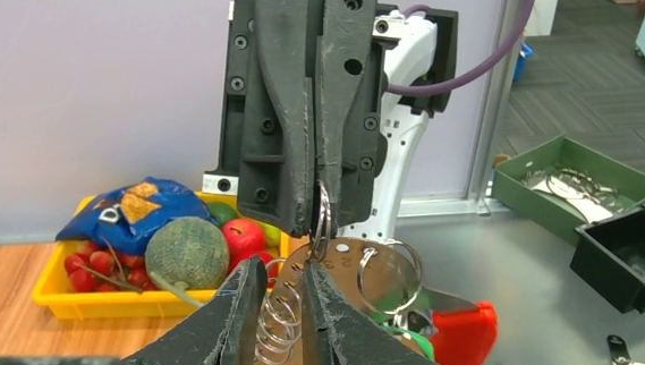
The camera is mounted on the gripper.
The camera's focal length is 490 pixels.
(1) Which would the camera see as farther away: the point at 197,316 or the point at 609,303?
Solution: the point at 609,303
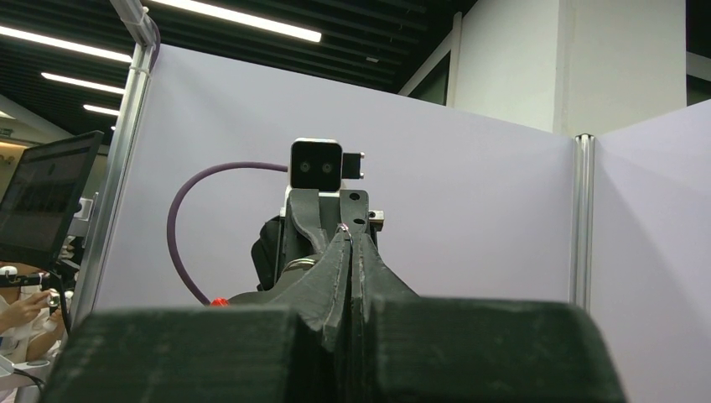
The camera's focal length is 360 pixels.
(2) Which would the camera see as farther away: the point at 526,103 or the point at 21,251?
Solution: the point at 526,103
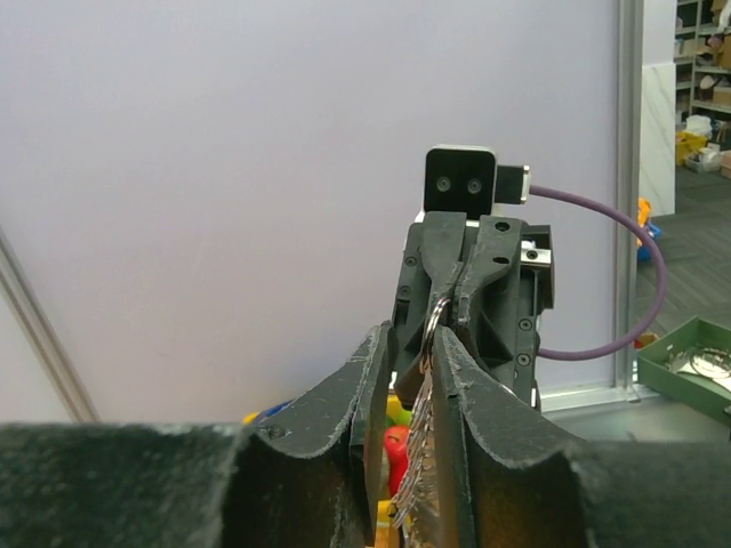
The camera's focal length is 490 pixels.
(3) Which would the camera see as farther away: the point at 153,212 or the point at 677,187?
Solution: the point at 677,187
